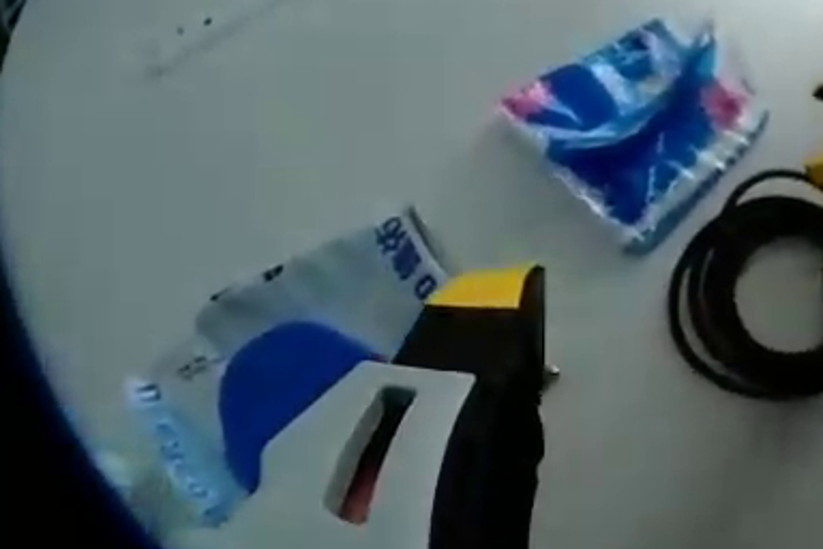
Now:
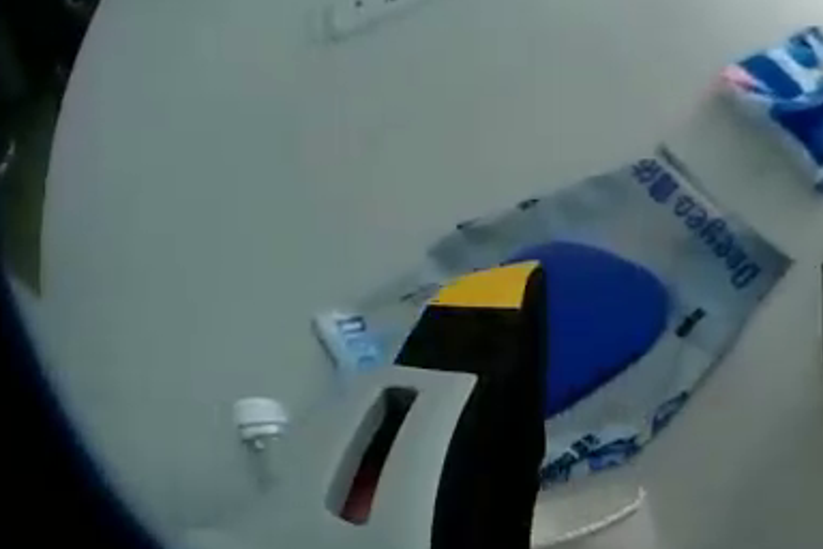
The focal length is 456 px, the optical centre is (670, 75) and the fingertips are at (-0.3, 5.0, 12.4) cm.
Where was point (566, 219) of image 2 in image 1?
[310, 294]
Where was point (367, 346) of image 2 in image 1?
[162, 415]
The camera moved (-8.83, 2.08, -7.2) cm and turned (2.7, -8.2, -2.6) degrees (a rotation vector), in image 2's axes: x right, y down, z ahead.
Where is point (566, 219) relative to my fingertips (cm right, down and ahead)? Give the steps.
Match in image 1: (310, 294)
Lens distortion: too large to triangulate
Depth ≈ 22.2 cm
Right of the camera ≈ -5.3 cm
Down from the camera ≈ 7.4 cm
From the fingertips = (right, down, depth) - fingertips = (-5.3, 7.4, 22.2) - (-0.3, 5.0, 12.4) = (-5.0, 2.4, 9.8) cm
Between the fingers? no
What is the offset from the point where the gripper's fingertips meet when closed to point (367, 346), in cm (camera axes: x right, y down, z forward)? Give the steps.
Match in image 1: (162, 415)
Lens distortion: too large to triangulate
Depth ≈ 14.3 cm
Right of the camera ≈ -13.6 cm
Down from the camera ≈ 12.1 cm
From the fingertips = (right, down, depth) - fingertips = (-13.6, 12.1, 14.3) - (-0.3, 5.0, 12.4) = (-13.3, 7.1, 1.9) cm
Between the fingers? no
